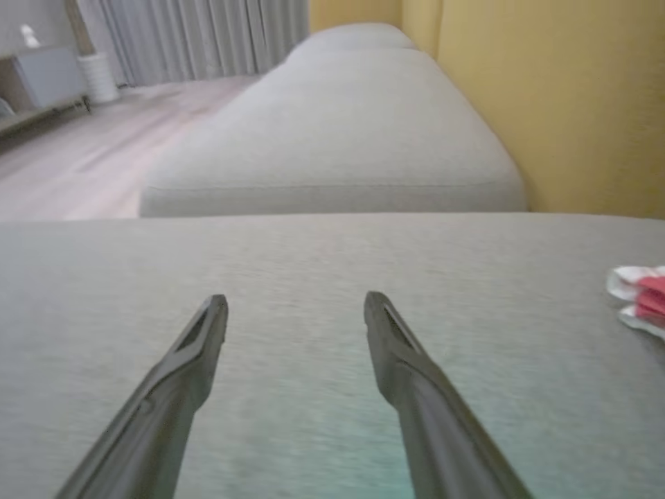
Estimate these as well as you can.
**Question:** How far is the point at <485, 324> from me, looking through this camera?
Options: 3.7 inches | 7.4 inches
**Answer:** 7.4 inches

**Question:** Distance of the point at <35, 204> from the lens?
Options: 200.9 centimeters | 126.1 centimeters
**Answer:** 126.1 centimeters

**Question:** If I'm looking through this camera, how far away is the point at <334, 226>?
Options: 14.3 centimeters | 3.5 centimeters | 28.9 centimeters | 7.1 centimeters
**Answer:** 28.9 centimeters

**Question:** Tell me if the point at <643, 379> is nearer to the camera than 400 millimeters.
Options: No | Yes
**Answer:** Yes

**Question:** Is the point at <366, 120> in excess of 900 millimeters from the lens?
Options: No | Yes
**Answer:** No

